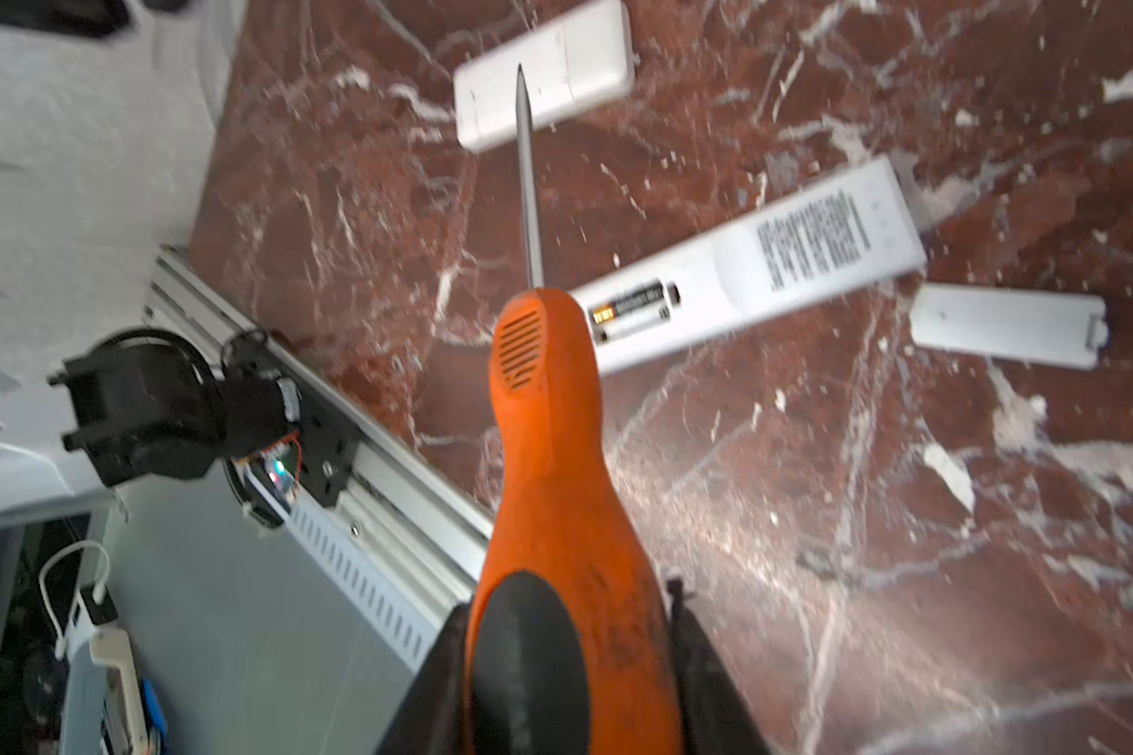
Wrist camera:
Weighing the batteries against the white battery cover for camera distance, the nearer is the white battery cover.
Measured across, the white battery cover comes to 3 cm.
